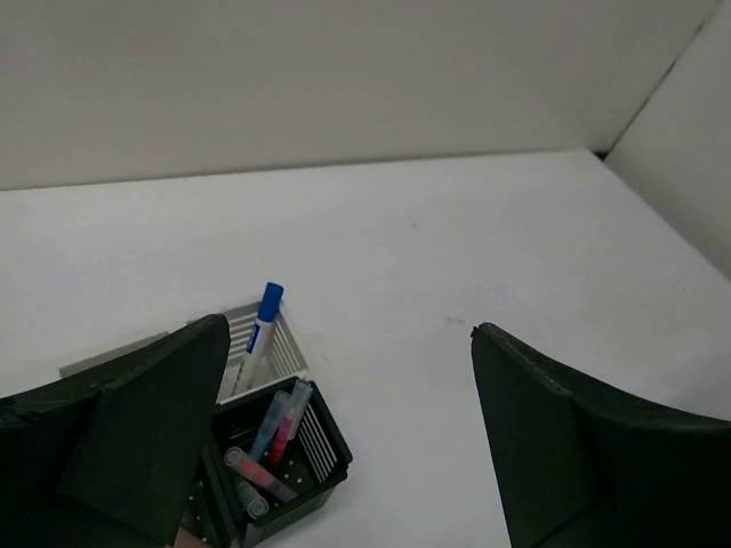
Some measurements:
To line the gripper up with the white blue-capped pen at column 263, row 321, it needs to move 80 millimetres left.
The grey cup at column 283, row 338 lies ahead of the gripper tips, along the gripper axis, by 124 millimetres.
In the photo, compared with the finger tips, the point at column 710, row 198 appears higher.
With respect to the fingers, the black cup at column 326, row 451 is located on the left.
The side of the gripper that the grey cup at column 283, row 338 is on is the left.
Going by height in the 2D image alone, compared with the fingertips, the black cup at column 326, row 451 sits lower.
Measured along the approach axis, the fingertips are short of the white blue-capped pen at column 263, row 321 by 127 millimetres.
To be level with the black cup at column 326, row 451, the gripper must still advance 34 millimetres.
